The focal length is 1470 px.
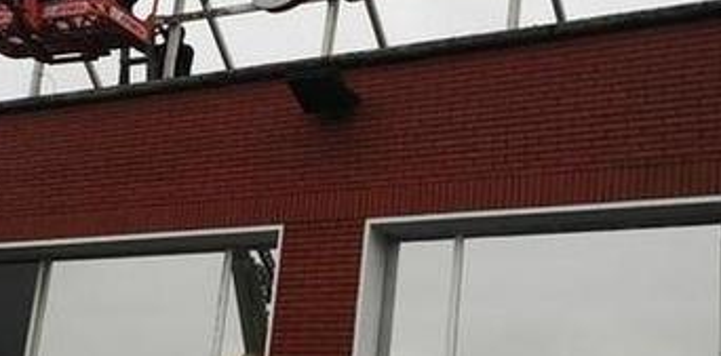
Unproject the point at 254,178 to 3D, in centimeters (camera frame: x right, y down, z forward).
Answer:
(-85, 0, 1177)

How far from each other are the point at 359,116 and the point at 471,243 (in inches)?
54.3

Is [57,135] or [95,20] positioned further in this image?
[95,20]

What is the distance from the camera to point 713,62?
10336 millimetres

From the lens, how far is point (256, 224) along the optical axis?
455 inches

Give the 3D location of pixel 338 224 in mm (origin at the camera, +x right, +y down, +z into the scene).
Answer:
(-170, 350, 11149)

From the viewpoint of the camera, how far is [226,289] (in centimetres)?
1174

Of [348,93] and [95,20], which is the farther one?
[95,20]

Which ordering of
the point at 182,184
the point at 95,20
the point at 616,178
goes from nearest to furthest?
the point at 616,178 → the point at 182,184 → the point at 95,20

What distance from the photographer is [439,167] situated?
11.0 metres

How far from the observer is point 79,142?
1285 cm

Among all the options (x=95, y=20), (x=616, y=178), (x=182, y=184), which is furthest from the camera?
(x=95, y=20)

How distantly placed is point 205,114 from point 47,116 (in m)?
1.76

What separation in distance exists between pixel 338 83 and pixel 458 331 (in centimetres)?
213

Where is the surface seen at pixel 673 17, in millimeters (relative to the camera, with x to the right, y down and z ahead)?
(2180, -1125, 10557)

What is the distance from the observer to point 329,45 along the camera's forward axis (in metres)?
13.6

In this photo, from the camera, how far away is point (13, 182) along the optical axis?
13066 millimetres

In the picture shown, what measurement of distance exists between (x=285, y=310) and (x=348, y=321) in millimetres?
557

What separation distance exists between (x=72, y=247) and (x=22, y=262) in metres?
0.67

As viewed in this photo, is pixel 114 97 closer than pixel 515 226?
No

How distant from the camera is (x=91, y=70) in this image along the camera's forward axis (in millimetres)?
16296

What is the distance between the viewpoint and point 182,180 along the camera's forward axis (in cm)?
1213

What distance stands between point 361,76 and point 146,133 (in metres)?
2.07
